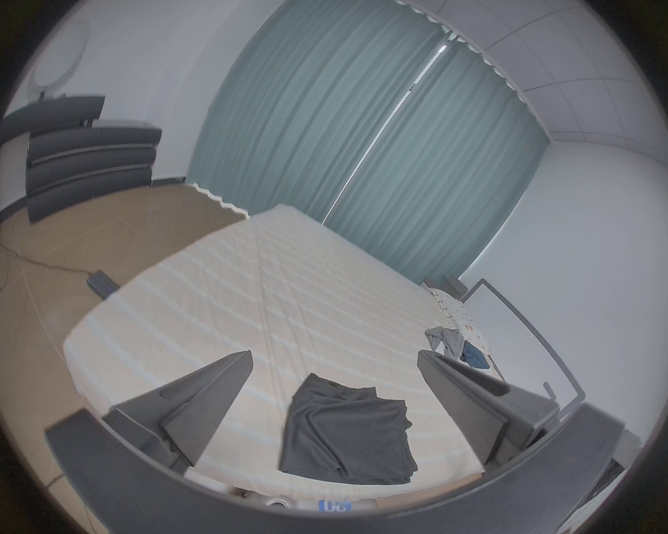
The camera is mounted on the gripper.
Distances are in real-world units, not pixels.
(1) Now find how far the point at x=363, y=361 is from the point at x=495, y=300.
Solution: 1.642 meters or so.
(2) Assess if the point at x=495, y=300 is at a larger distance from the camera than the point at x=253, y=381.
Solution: Yes.
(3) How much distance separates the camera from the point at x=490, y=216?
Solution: 1.537 meters, roughly.
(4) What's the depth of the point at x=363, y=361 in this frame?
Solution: Estimated at 0.510 meters.
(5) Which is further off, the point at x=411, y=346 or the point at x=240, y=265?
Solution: the point at x=411, y=346
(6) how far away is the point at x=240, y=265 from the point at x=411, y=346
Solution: Roughly 0.755 meters in a straight line.
